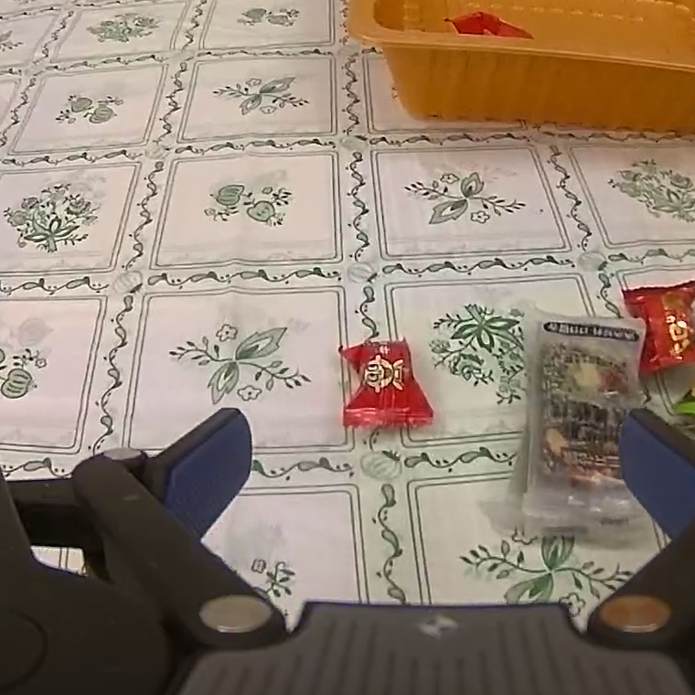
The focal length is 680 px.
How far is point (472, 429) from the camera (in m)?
0.235
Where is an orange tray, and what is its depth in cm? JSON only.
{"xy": [656, 24], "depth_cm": 44.5}
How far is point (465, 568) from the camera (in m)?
0.199
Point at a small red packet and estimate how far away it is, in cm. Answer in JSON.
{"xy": [387, 395], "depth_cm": 22.4}
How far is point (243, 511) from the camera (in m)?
0.206
